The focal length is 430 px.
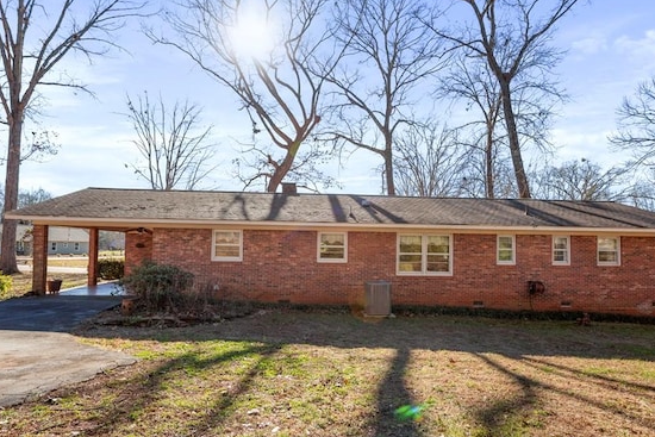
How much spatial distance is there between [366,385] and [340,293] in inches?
283

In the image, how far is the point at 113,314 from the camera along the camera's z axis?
32.1ft

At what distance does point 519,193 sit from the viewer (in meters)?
21.1

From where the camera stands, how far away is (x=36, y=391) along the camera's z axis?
15.6ft

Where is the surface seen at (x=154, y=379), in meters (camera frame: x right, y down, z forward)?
(-2.13, 1.98, 5.28)

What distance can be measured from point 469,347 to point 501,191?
2529 centimetres

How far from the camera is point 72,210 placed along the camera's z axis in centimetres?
1241

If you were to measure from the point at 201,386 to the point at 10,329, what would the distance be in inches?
223

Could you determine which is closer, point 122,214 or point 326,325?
point 326,325

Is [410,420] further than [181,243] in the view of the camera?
No

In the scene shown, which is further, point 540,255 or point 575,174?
point 575,174

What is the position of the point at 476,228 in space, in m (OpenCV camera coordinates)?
(4.24, 0.28, 12.16)

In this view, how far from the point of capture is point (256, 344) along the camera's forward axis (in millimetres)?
7543

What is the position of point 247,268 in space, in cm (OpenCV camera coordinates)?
(-231, 145, 1237)

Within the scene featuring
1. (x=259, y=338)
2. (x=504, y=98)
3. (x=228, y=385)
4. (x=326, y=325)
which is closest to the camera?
(x=228, y=385)

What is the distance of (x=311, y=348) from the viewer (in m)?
7.41

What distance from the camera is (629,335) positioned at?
10182mm

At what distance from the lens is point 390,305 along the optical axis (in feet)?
37.5

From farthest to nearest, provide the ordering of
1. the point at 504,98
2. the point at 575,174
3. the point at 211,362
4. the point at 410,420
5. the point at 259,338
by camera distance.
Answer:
the point at 575,174
the point at 504,98
the point at 259,338
the point at 211,362
the point at 410,420

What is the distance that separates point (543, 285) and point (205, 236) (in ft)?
32.7

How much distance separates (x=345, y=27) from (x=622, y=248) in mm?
17583

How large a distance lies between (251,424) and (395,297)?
29.3 feet

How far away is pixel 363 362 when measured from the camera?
254 inches
